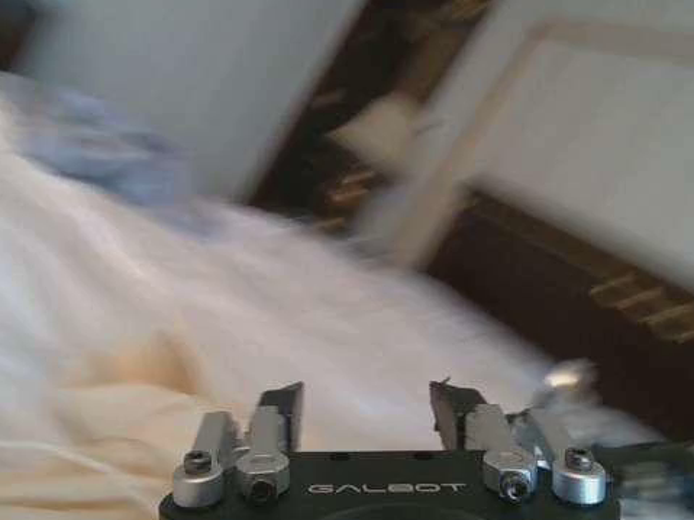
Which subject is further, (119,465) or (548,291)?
(548,291)

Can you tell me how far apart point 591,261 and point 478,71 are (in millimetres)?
1266

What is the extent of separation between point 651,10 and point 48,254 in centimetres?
256.4

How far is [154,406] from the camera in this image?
13.87 inches

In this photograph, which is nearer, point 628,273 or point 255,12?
point 628,273

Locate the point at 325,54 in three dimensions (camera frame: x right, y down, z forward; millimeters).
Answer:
(-148, -1391, 3887)

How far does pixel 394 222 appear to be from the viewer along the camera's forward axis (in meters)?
2.88

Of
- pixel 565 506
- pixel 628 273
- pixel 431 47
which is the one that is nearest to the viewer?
pixel 565 506

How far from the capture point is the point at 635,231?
205.7cm

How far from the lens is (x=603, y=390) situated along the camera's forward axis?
1894 mm

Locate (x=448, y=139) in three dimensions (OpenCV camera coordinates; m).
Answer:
(0.501, -0.594, 2.846)

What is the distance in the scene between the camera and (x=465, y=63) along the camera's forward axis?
2968mm

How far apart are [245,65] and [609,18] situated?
2137mm

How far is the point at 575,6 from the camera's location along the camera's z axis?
2614mm

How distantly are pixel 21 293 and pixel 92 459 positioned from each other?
22.4cm

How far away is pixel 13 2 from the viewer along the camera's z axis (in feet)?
8.10

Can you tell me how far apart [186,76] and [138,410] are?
11.371 feet

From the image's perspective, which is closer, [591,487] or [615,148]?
[591,487]

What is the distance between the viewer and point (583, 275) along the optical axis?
2.08 metres

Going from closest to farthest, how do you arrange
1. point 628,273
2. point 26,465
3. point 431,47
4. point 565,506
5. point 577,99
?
1. point 565,506
2. point 26,465
3. point 628,273
4. point 577,99
5. point 431,47

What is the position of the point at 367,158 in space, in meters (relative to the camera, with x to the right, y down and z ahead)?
(0.097, -0.489, 2.776)

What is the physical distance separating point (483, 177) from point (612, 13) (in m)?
0.87

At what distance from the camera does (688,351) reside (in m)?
1.76
